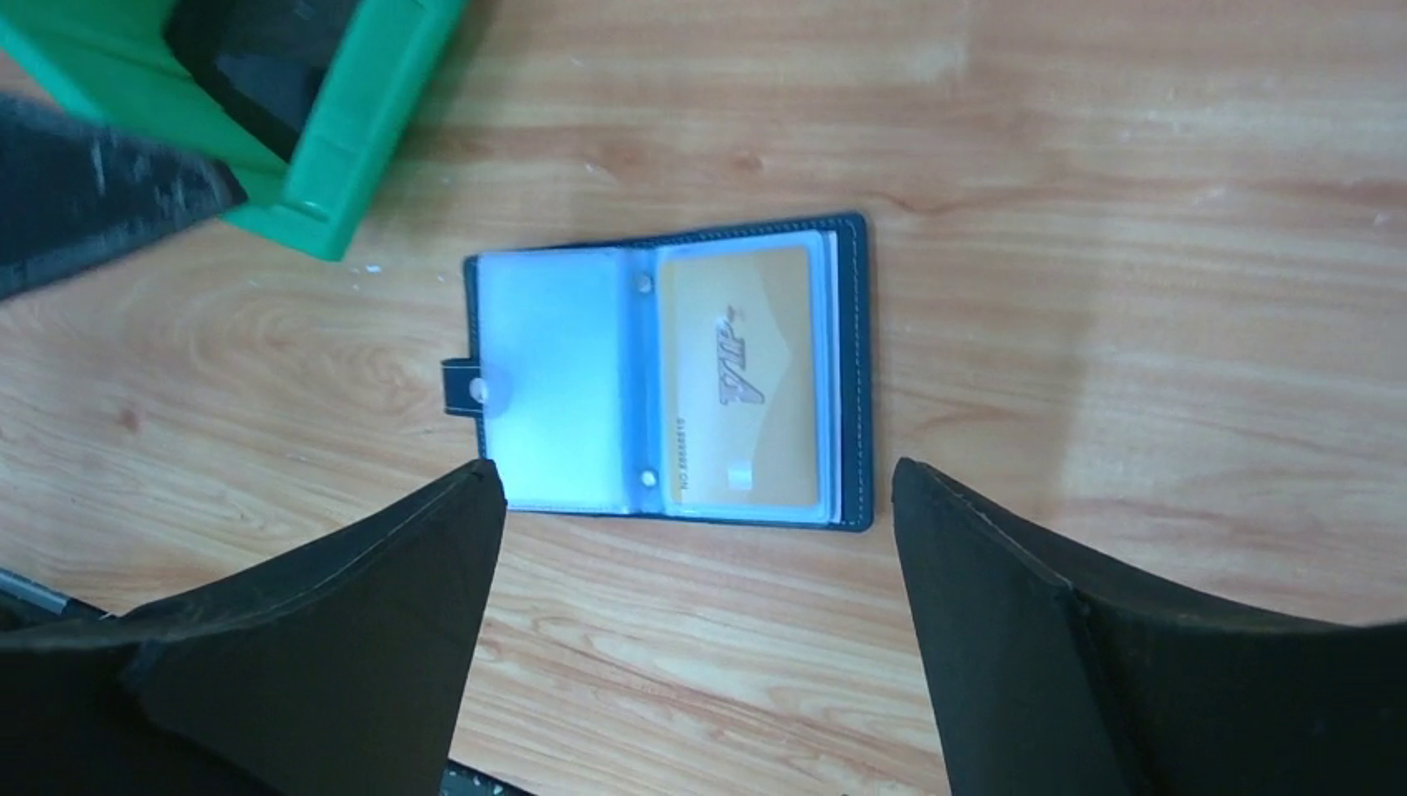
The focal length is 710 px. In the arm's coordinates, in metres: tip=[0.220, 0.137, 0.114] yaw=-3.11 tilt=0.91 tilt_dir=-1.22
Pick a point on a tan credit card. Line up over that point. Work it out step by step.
Tan credit card: at (735, 297)
Where the gripper would land: (789, 441)
Gap right in the picture ≈ -0.018 m
Gap up in the picture ≈ 0.049 m
Picture right, in the arm's axes = (cos(yaw), sin(yaw)) = (cos(-3.11), sin(-3.11)) = (-1.000, -0.032)
Picture up, in the arm's axes = (-sin(yaw), cos(yaw)) = (0.032, -1.000)
Move = gap right · picture right + gap up · picture up = -0.018 · (-1.000, -0.032) + 0.049 · (0.032, -1.000) = (0.020, -0.048) m
Target = tip + move = (0.220, 0.137) + (0.020, -0.048) = (0.240, 0.089) m
Distance to move = √(0.020² + (-0.048)²) = 0.052 m
Lined up already (within 0.02 m)? 0.052 ≥ 0.02, so no
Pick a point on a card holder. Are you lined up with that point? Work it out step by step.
Card holder: at (661, 382)
Where the gripper would land: (789, 441)
Gap right in the picture ≈ -0.046 m
Gap up in the picture ≈ 0.019 m
Picture right, in the arm's axes = (cos(yaw), sin(yaw)) = (cos(-3.11), sin(-3.11)) = (-1.000, -0.032)
Picture up, in the arm's axes = (-sin(yaw), cos(yaw)) = (0.032, -1.000)
Move = gap right · picture right + gap up · picture up = -0.046 · (-1.000, -0.032) + 0.019 · (0.032, -1.000) = (0.047, -0.018) m
Target = tip + move = (0.220, 0.137) + (0.047, -0.018) = (0.267, 0.119) m
Distance to move = √(0.047² + (-0.018)²) = 0.050 m
Lined up (within 0.02 m)? 0.050 ≥ 0.02, so no
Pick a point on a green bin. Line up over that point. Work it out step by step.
Green bin: at (90, 48)
Where the gripper would land: (789, 441)
Gap right in the picture ≈ -0.286 m
Gap up in the picture ≈ 0.160 m
Picture right, in the arm's axes = (cos(yaw), sin(yaw)) = (cos(-3.11), sin(-3.11)) = (-1.000, -0.032)
Picture up, in the arm's axes = (-sin(yaw), cos(yaw)) = (0.032, -1.000)
Move = gap right · picture right + gap up · picture up = -0.286 · (-1.000, -0.032) + 0.160 · (0.032, -1.000) = (0.291, -0.151) m
Target = tip + move = (0.220, 0.137) + (0.291, -0.151) = (0.511, -0.014) m
Distance to move = √(0.291² + (-0.151)²) = 0.328 m
Lined up already (within 0.02 m)? 0.328 ≥ 0.02, so no
